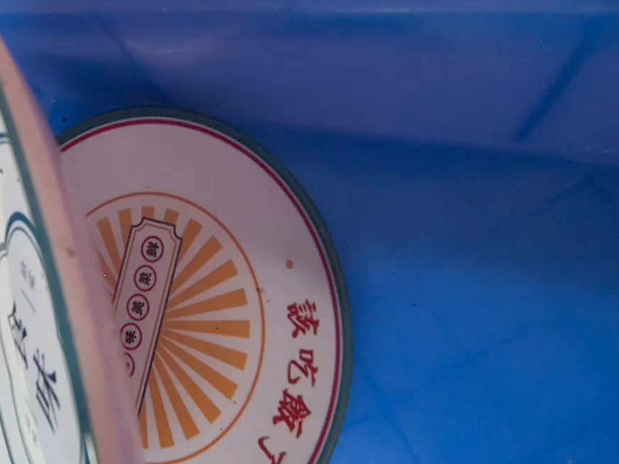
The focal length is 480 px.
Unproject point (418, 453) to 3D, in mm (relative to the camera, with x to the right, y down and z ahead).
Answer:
(39, 84, 218)

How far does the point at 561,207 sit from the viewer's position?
0.746 ft

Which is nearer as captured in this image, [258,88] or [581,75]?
[581,75]

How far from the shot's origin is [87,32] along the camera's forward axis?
0.180 metres

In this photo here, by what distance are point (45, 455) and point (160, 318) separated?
3.95 inches

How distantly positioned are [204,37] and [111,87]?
0.080m

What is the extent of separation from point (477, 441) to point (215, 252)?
0.404ft

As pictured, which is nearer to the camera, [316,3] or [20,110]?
[20,110]

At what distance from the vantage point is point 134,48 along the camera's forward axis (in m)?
0.188

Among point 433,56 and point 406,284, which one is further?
point 406,284

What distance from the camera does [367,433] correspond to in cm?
22.1

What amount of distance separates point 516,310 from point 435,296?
27 mm

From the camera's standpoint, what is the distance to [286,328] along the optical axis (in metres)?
0.208

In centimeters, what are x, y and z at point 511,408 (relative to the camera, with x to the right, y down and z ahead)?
(7.0, 6.3, 21.8)

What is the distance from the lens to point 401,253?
231 mm

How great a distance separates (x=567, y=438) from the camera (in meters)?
0.215

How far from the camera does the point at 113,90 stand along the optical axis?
0.229 metres

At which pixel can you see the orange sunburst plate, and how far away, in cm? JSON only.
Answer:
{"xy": [226, 323], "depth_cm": 21.4}
